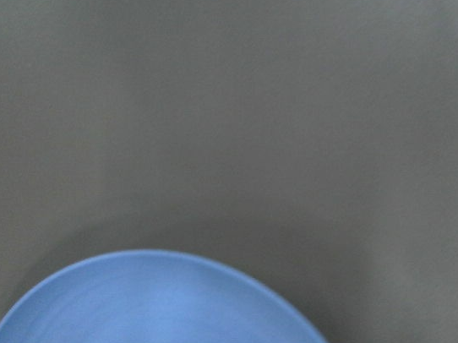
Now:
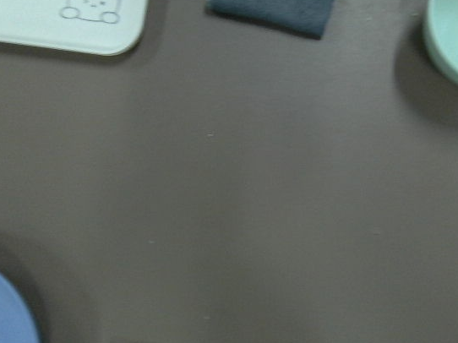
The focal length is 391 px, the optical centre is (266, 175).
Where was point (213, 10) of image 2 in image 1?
out of view
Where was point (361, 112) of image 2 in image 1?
out of view
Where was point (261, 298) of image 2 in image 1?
out of view
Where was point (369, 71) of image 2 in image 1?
out of view
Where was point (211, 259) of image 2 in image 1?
out of view
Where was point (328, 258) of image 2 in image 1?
out of view
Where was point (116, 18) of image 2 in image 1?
out of view
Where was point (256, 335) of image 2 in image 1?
out of view
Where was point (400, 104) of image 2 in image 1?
out of view
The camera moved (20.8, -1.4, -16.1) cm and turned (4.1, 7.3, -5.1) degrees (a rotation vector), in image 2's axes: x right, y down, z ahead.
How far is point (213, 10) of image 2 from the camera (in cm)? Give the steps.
Match in image 1: out of view, so can't triangulate
Depth ≈ 39.1 cm
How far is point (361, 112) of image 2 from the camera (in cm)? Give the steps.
Match in image 1: out of view, so can't triangulate
Depth ≈ 38.4 cm
